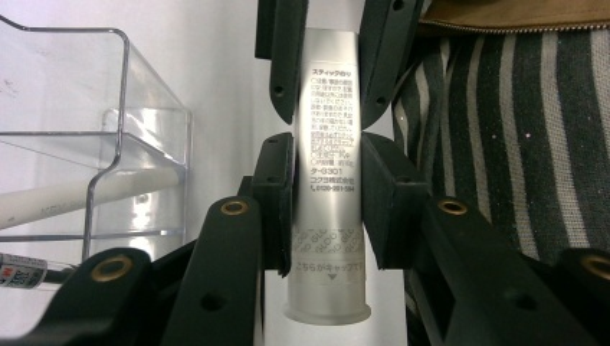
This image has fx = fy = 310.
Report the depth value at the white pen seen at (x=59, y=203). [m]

About 0.125 m from the camera.

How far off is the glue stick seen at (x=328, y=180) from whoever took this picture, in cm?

Looks like 8.6 cm.

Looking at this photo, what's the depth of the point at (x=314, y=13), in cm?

The depth is 22.9 cm.

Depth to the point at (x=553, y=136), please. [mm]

179 mm, roughly.

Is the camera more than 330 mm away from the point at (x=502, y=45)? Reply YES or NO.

NO

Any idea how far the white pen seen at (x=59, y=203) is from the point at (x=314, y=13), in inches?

~7.8 in

